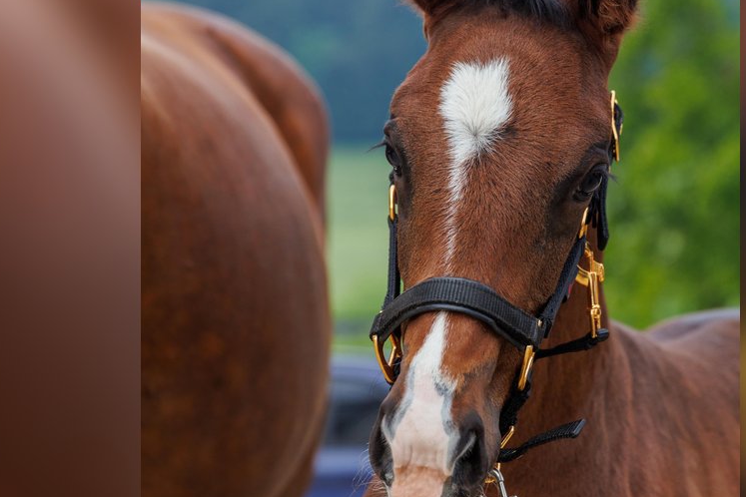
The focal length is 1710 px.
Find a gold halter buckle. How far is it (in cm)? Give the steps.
Pixel: (592, 286)
Opposite edges: (588, 246), (596, 333)
Size in pixels = √((596 - 588)² + (333 - 246)²) = 87 px
Physical size ≈ 6.6 cm
Distance = focal length × physical size / size in pixels = 1710 × 6.6 / 87 = 129.7 cm
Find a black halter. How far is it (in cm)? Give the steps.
Pixel: (499, 310)
Opposite edges: (384, 375), (603, 246)
Size in pixels = √((603 - 384)² + (375 - 246)²) = 254 px
Physical size ≈ 17.6 cm
Distance = focal length × physical size / size in pixels = 1710 × 17.6 / 254 = 118.5 cm
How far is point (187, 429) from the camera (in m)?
1.577
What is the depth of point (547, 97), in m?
1.234
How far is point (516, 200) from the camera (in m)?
1.194
